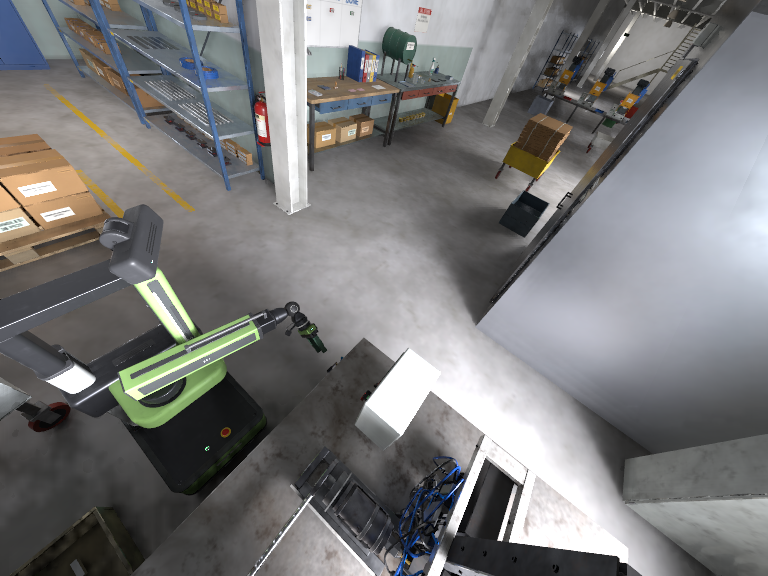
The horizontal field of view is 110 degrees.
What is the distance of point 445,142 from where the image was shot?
5619 mm

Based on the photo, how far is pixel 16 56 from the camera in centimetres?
381.1

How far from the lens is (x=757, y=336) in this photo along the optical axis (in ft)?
4.654

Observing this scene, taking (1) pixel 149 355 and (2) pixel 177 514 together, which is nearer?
(1) pixel 149 355

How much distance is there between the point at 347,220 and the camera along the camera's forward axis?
3253 mm

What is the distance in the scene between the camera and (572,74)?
8647 mm

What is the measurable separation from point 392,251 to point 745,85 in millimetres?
2433

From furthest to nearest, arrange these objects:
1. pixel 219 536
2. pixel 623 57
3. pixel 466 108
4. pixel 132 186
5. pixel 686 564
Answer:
pixel 623 57, pixel 466 108, pixel 132 186, pixel 686 564, pixel 219 536

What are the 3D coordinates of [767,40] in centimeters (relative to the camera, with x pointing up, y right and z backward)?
(90.7, 140.5, -98.6)

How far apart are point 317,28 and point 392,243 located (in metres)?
2.848

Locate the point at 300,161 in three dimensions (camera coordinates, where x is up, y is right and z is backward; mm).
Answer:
(1356, -895, -2883)

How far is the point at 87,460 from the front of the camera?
1.450 metres

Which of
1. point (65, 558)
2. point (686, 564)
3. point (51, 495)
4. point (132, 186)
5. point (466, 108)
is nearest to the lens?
point (65, 558)

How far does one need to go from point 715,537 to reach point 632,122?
2652 millimetres

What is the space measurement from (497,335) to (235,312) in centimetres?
228.8

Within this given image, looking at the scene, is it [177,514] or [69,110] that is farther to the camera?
[69,110]

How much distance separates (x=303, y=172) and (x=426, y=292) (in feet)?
6.133

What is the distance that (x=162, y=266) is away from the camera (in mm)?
2311

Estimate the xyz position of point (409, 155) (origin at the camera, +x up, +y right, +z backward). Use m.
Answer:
(2.379, 0.458, -4.828)

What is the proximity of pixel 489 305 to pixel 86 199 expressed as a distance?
370.5 centimetres

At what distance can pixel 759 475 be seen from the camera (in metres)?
1.350

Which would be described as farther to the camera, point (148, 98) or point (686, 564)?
point (148, 98)

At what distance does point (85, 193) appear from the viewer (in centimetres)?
218.8
